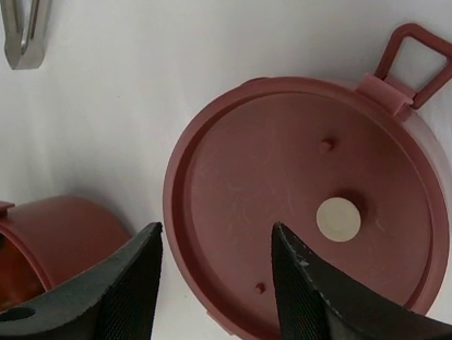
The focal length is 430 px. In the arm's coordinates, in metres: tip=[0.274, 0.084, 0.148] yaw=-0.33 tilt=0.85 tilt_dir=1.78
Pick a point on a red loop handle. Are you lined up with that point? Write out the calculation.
Red loop handle: pixel (423, 35)
Where the gripper would land if lowered straight down: (291, 188)
Error right in the picture ≈ 0.049 m
Error up in the picture ≈ 0.078 m
Picture right, in the arm's axes = (cos(yaw), sin(yaw)) = (cos(-0.33), sin(-0.33)) = (0.946, -0.324)
Picture up, in the arm's axes = (-sin(yaw), cos(yaw)) = (0.324, 0.946)
Move = error right * picture right + error up * picture up = 0.049 * (0.946, -0.324) + 0.078 * (0.324, 0.946) = (0.072, 0.058) m
New position = tip + move = (0.274, 0.084) + (0.072, 0.058) = (0.346, 0.142) m
Length of the move = sqrt(0.072^2 + 0.058^2) = 0.092 m
Lined up (within 0.02 m)? 0.092 >= 0.02, so no
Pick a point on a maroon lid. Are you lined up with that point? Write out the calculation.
Maroon lid: pixel (306, 154)
Where the gripper would land if lowered straight down: (291, 188)
Error right in the picture ≈ 0.007 m
Error up in the picture ≈ 0.017 m
Picture right, in the arm's axes = (cos(yaw), sin(yaw)) = (cos(-0.33), sin(-0.33)) = (0.946, -0.324)
Picture up, in the arm's axes = (-sin(yaw), cos(yaw)) = (0.324, 0.946)
Move = error right * picture right + error up * picture up = 0.007 * (0.946, -0.324) + 0.017 * (0.324, 0.946) = (0.012, 0.014) m
New position = tip + move = (0.274, 0.084) + (0.012, 0.014) = (0.286, 0.098) m
Length of the move = sqrt(0.012^2 + 0.014^2) = 0.018 m
Lined up (within 0.02 m)? 0.018 < 0.02, so yes
